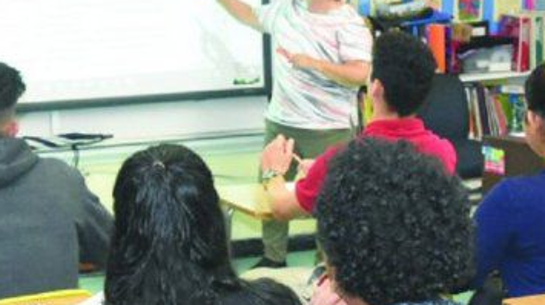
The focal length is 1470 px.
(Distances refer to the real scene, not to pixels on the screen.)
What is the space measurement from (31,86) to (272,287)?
3855 millimetres

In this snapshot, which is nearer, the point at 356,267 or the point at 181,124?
the point at 356,267

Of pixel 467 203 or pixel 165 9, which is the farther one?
pixel 165 9

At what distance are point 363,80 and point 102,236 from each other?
262cm

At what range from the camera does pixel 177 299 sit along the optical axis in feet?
8.47

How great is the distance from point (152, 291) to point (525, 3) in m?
5.60

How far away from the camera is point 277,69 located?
632 centimetres

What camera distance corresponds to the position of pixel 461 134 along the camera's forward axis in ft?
22.7

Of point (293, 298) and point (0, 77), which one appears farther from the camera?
point (0, 77)

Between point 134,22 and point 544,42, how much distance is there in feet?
7.17

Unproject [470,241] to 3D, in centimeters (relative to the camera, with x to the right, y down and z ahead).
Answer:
(27, 12, 198)

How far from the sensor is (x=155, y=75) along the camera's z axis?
6693 millimetres

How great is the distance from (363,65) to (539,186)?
2.72 metres

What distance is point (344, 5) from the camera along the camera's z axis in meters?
6.24

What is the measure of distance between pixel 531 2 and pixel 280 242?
7.47ft

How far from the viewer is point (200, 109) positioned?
6817 millimetres

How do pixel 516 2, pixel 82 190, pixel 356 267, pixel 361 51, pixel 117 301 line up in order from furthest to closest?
pixel 516 2 > pixel 361 51 > pixel 82 190 > pixel 117 301 > pixel 356 267

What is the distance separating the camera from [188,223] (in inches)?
103

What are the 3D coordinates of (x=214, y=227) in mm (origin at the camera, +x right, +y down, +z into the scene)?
(-104, 135, 2645)

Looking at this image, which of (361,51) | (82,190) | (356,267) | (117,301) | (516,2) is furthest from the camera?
(516,2)

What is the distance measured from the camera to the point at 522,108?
7055mm

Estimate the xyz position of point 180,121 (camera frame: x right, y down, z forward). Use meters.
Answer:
(-0.42, -0.14, 6.78)

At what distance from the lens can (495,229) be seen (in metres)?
3.50
